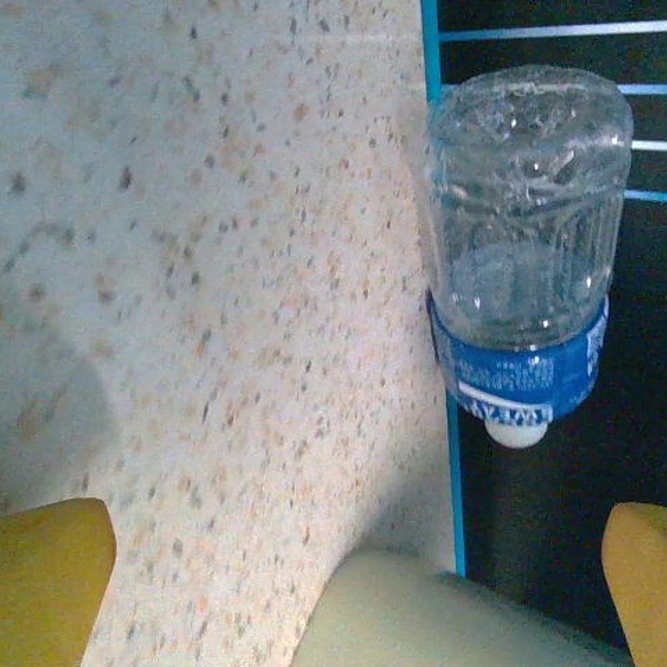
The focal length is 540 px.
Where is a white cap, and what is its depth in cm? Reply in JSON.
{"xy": [510, 437], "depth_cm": 24.6}
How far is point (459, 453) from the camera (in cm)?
34.0
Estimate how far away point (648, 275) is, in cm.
21.3
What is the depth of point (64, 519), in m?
0.08
